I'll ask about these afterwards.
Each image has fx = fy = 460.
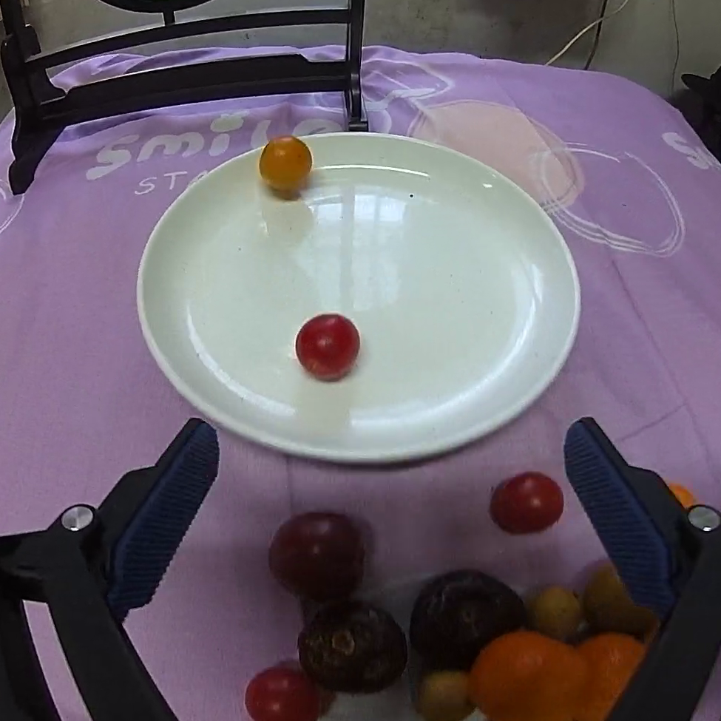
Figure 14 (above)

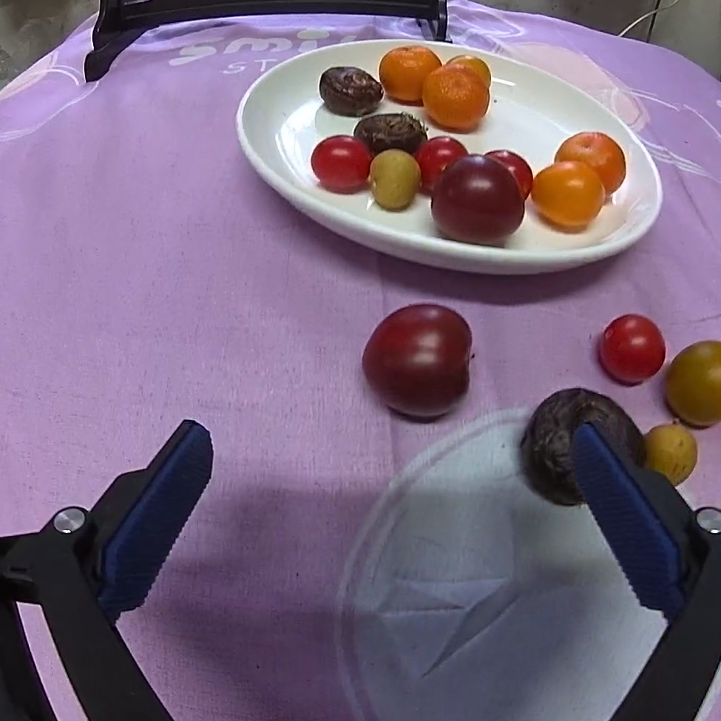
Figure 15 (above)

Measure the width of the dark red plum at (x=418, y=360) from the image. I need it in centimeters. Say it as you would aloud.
Four centimetres.
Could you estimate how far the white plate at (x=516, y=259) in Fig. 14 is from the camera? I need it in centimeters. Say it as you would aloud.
Twenty-nine centimetres.
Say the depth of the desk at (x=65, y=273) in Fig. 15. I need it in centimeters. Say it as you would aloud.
Nineteen centimetres.
